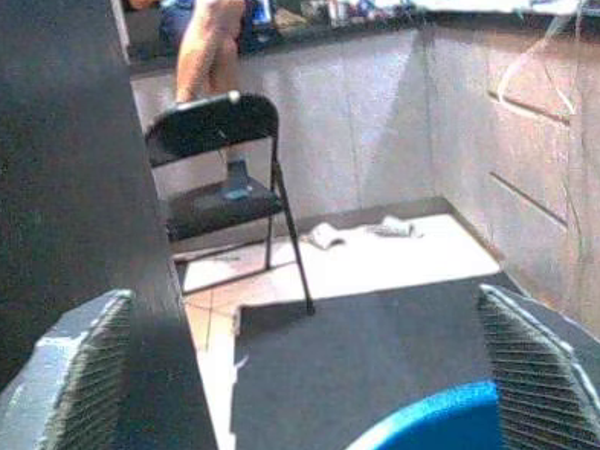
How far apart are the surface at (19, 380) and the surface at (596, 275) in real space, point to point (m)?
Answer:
1.346 m
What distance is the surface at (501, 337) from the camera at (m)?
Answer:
0.108 m
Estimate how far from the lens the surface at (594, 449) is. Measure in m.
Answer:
0.077 m
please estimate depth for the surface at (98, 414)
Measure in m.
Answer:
0.083 m
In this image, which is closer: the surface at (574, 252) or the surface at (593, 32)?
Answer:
the surface at (593, 32)
